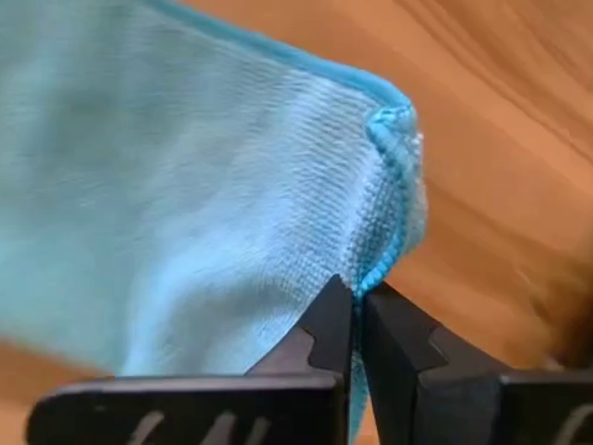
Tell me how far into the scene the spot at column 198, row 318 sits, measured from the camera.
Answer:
The depth is 16.7 centimetres.
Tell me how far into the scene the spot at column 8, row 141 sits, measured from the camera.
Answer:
The depth is 15.4 centimetres.
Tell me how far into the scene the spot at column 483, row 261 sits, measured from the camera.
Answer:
The depth is 19.8 centimetres.
